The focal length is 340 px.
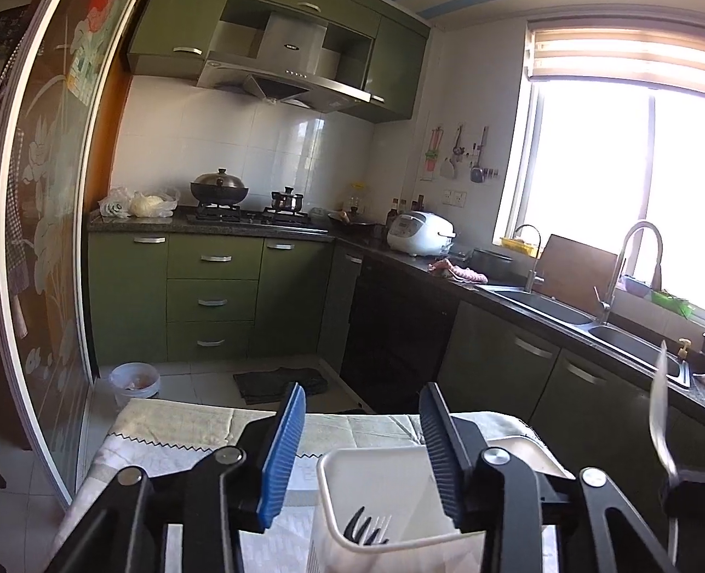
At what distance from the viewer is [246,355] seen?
1740 millimetres

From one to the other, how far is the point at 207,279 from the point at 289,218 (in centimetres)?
60.8

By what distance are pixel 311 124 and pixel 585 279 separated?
1.85 m

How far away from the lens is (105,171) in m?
1.41

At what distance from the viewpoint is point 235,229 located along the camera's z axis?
150.4 centimetres

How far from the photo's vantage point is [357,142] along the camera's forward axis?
7.477 feet

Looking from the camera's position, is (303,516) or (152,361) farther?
(152,361)

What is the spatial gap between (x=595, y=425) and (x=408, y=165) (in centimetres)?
182.0

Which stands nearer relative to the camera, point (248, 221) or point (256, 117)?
point (248, 221)

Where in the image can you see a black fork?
(367, 529)

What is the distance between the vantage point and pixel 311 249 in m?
1.74

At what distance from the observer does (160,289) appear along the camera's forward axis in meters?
1.39

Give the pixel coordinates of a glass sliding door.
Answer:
(52, 280)

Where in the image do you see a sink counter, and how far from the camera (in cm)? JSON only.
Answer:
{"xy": [556, 302], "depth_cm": 118.9}

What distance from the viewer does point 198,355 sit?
159.1 cm

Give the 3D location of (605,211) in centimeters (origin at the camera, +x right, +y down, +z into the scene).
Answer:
(113.8, -36.4, 119.1)

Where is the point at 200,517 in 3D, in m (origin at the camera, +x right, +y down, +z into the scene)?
(-0.032, 0.047, 0.052)

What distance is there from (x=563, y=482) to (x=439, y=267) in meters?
1.16

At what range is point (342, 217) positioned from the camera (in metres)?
1.87

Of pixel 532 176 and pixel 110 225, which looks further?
pixel 532 176
